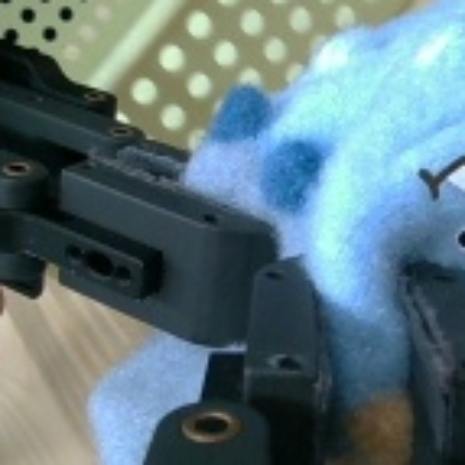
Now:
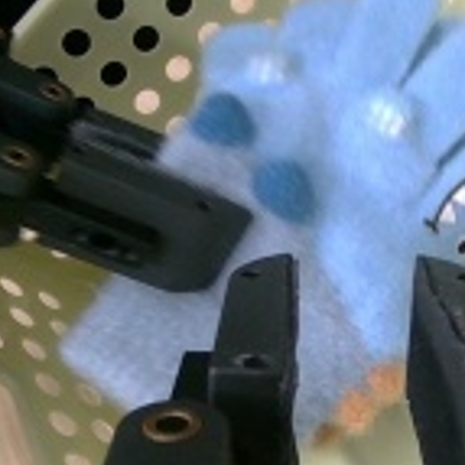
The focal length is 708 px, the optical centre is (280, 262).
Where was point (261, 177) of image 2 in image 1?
moved
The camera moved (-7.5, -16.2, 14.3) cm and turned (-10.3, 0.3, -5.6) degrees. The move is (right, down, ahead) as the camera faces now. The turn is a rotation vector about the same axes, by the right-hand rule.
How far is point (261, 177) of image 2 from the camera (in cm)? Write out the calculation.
Match in image 1: it moved, so can't triangulate
Depth ≈ 15.3 cm
